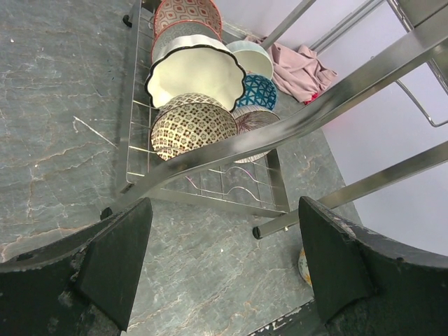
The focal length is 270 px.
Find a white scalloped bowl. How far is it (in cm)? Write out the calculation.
Pixel: (197, 64)
Edge pixels: (150, 70), (245, 73)
Size in pixels = √((245 - 150)² + (73 - 70)²) = 95 px
Actual size ≈ 12.9 cm
Depth = focal length × actual size / size in pixels = 270 × 12.9 / 95 = 36.7 cm
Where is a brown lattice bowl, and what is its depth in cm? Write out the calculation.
Pixel: (193, 122)
Edge pixels: (151, 135), (224, 109)
Size in pixels = √((224 - 151)² + (135 - 109)²) = 77 px
Actual size ≈ 10.3 cm
Depth = focal length × actual size / size in pixels = 270 × 10.3 / 77 = 36.1 cm
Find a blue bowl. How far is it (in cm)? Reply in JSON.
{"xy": [260, 94], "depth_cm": 46.7}
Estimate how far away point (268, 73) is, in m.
0.512
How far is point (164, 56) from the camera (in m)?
0.354
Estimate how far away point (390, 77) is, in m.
0.171
